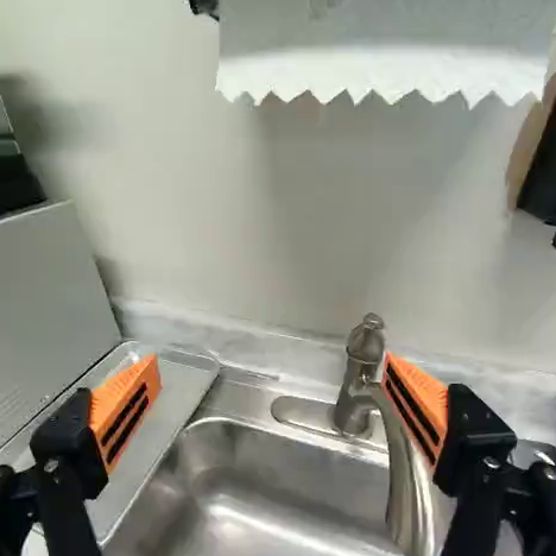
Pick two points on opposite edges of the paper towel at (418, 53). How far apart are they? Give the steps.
Physical size ≈ 19.6 cm
Edge pixels: (220, 53), (547, 53)
Size in pixels = 547 − 220 = 327 px
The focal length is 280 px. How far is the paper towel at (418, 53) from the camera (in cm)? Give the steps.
Distance from the camera = focal length × physical size ÷ size in pixels = 280 × 19.6 ÷ 327 = 16.8 cm
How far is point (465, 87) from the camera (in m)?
0.164
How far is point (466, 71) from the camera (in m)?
0.161
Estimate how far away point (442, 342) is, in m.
0.466
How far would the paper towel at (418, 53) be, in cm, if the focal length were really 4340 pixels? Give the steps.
Distance from the camera = focal length × physical size ÷ size in pixels = 4340 × 19.6 ÷ 327 = 260.1 cm
